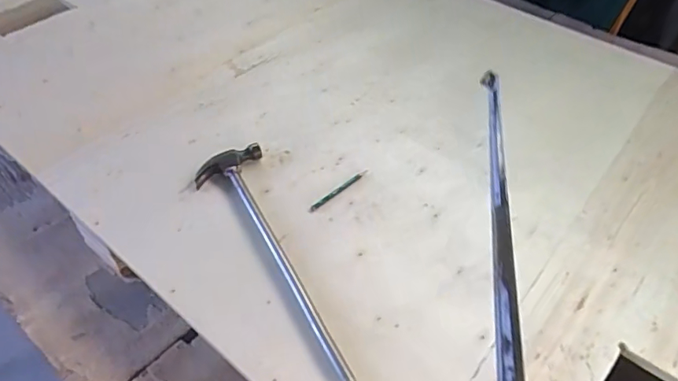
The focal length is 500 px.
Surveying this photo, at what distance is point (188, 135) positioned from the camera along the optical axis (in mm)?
773

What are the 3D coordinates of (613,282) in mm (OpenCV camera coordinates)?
(337, 114, 619)

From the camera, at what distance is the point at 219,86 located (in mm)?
848

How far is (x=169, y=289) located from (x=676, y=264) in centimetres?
62.7

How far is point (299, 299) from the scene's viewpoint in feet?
1.893

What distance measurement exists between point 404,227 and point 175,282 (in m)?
0.298

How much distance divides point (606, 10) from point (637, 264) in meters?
0.915

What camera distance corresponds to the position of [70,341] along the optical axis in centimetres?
62.9

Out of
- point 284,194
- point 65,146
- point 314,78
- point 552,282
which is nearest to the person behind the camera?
point 552,282

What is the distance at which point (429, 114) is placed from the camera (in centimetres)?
83.3

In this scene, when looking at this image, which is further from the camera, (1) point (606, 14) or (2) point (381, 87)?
(1) point (606, 14)

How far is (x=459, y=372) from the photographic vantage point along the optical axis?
53.3 cm

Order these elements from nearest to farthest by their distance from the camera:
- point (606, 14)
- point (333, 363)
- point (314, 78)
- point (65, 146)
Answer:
point (333, 363) → point (65, 146) → point (314, 78) → point (606, 14)

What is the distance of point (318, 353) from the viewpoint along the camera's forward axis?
0.539 m

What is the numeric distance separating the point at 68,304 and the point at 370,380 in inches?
16.51

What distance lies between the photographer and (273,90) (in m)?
0.844

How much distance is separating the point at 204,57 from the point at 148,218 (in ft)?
1.230

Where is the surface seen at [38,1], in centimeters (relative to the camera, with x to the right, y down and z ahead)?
(-64.2, -40.2, 107.4)

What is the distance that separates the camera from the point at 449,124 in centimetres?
81.7

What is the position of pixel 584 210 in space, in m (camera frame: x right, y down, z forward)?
(0.339, 0.028, 0.696)

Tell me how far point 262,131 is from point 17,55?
43.6cm

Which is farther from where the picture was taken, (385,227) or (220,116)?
(220,116)

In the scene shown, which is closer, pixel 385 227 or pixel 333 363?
pixel 333 363
